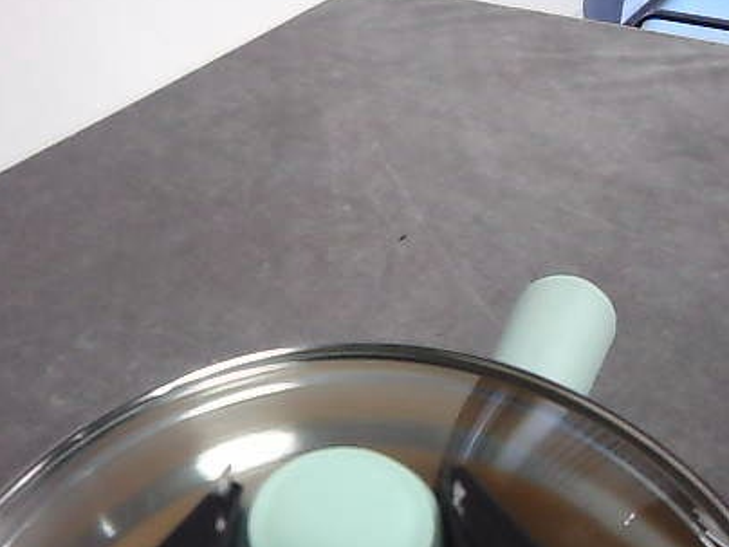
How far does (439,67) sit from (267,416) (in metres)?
0.55

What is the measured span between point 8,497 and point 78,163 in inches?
18.13

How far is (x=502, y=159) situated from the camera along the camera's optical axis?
22.18 inches

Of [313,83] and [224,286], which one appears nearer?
[224,286]

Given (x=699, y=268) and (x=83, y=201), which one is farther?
(x=83, y=201)

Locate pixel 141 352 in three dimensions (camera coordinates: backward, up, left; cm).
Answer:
(-42.1, -4.1, 11.6)

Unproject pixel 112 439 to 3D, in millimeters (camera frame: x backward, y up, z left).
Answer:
(-171, -35, 53)

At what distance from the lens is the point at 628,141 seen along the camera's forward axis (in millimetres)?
576

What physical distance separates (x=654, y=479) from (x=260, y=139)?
475 mm

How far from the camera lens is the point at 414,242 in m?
0.49

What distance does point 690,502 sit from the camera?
0.16 metres

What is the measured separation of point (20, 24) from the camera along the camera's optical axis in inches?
22.00

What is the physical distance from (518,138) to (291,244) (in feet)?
0.64

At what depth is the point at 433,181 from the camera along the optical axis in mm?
546

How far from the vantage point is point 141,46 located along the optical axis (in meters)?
0.65

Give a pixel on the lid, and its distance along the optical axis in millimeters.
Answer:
(618, 504), 168 millimeters

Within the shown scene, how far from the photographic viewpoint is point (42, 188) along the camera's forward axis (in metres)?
0.56

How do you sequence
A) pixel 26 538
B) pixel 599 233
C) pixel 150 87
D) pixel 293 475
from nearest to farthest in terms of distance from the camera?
1. pixel 293 475
2. pixel 26 538
3. pixel 599 233
4. pixel 150 87
